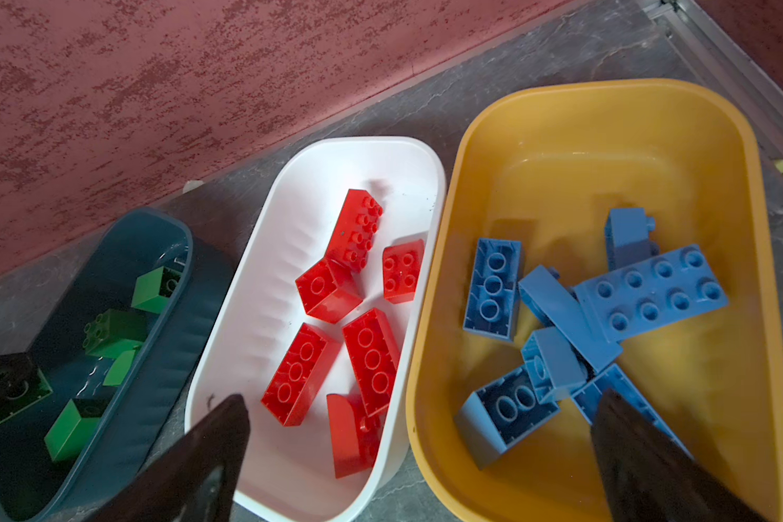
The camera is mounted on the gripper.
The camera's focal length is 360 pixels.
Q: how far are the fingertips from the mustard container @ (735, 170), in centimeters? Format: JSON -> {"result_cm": 21.2}
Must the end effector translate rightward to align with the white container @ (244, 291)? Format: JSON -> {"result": false}
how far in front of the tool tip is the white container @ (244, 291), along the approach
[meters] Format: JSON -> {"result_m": 0.172}
